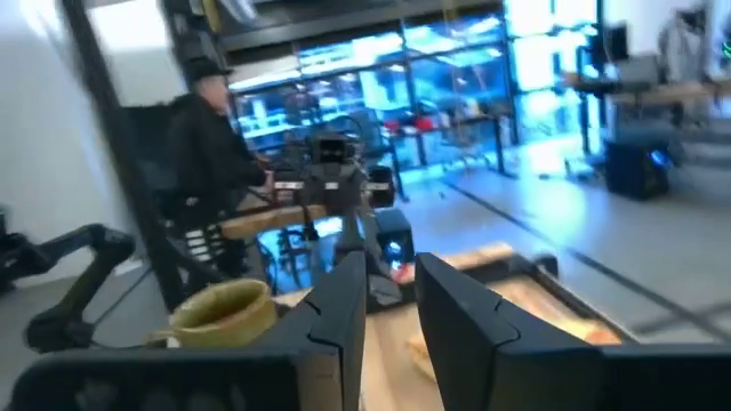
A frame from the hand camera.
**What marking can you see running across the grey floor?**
A dark line runs diagonally across the floor.

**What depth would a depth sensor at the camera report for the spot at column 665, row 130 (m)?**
I'd say 2.90 m.

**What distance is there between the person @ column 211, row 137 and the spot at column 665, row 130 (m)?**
They're about 3.31 m apart.

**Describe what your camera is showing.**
A blurry, tilted view past two dark gripper fingers shows a yellowish mug, a wooden work surface, robotic equipment, and a person in dark clothes and a dark hat in a large room with big windows.

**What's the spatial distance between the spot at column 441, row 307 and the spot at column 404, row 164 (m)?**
Around 3.98 m.

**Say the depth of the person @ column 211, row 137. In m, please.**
Its depth is about 1.67 m.

